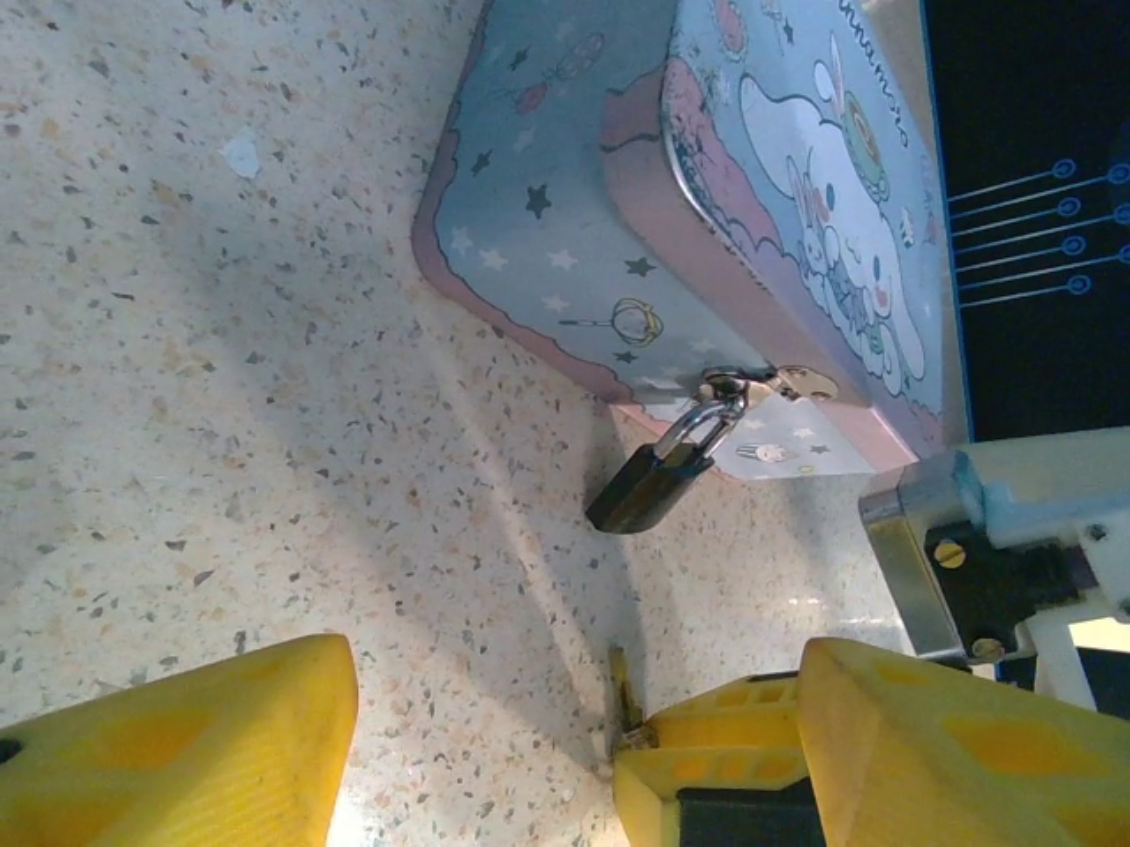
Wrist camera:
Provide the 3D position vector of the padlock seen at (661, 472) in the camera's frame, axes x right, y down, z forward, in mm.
(27, 14, 190)
